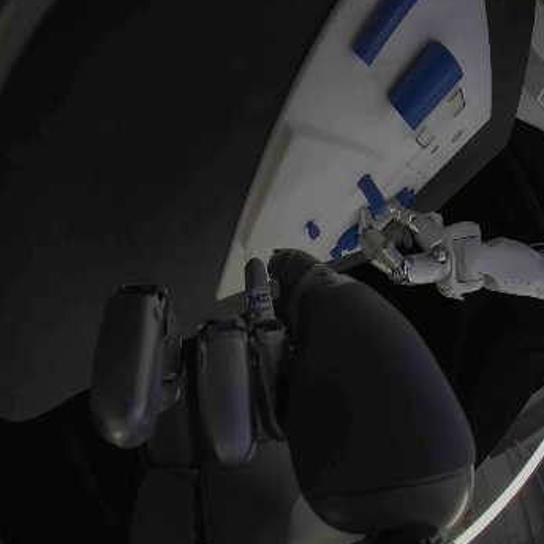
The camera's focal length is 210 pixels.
Which is nearer to us in this shot, point (152, 173) or point (206, 222)?

point (152, 173)

How far off is point (312, 127) from whoever took this picture in cm?

13.5

Which is further off, point (192, 138) or point (294, 165)?

point (294, 165)

What's the length of the vector from point (294, 165) to point (312, 127) in cm?

2.4

how far away is point (152, 173) from point (296, 184)
Give it in cm.

10.1

I'd like to know the distance between point (192, 138) and point (206, 222). Give it in cm.

6.2

